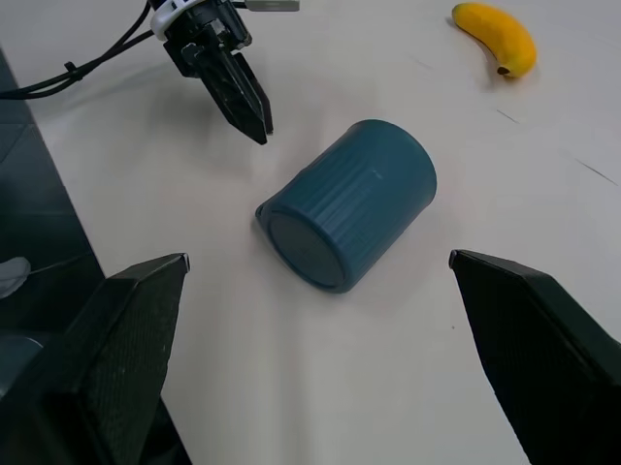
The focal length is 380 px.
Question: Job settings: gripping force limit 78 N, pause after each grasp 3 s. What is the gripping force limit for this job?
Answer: 78 N

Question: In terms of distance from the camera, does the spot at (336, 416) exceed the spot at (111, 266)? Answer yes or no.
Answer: no

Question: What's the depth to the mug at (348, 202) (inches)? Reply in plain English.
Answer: Somewhere near 8.8 inches.

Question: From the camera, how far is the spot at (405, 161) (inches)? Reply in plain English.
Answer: 9.5 inches from the camera.

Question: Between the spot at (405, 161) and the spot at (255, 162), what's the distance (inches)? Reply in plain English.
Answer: My estimate is 5.2 inches.

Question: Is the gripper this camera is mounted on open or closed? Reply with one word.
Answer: Open

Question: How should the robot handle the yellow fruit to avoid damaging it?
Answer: Grip it gently around the middle.

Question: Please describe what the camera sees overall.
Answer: A dark blue, ribbed cylindrical object lies on its side on a white table, with the dark fingers of a gripper at the left and right edges. A yellow banana is near the top right, and another black gripper with cables is at the top left. A darker area is visible past the table's edge on the left.

